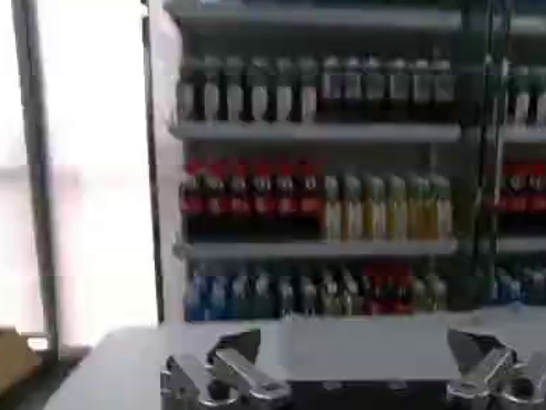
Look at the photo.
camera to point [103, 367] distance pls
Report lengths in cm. About 42.9 cm.
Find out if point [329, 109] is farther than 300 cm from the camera No.
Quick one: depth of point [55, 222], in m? About 2.064 m.
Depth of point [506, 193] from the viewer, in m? About 1.312 m.
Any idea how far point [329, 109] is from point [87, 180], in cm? About 115.6 cm.
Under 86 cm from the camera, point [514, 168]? No.
